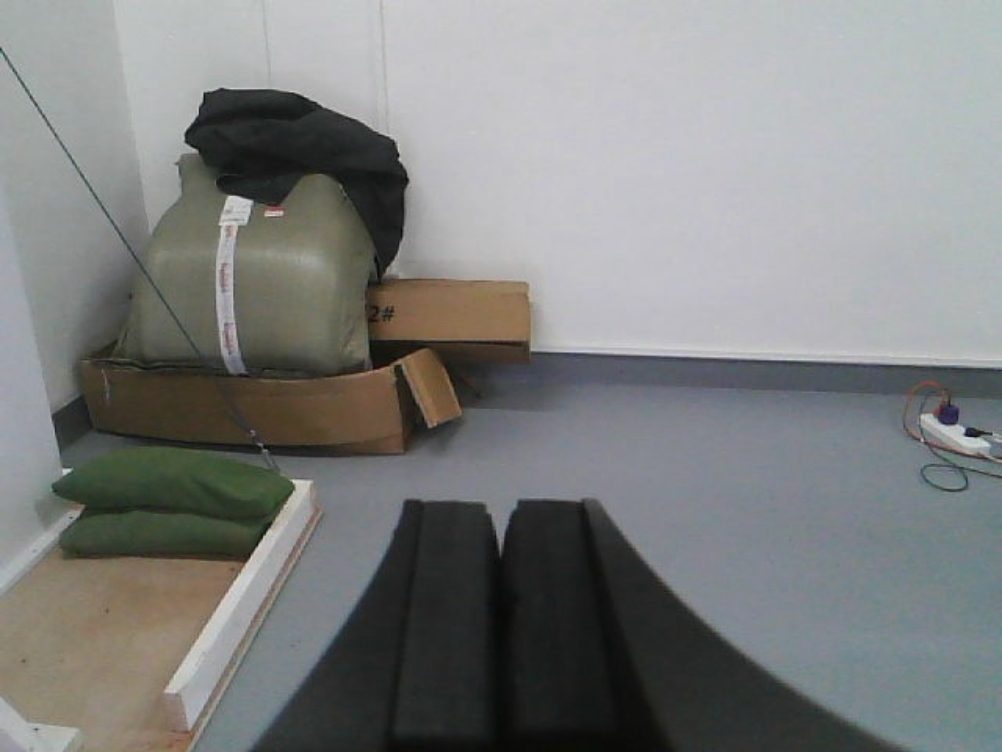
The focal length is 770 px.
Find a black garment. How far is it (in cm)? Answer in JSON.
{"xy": [266, 137], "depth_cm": 203.0}
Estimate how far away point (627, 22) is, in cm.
214.6
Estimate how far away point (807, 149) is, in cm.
221.3
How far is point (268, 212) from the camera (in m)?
2.02
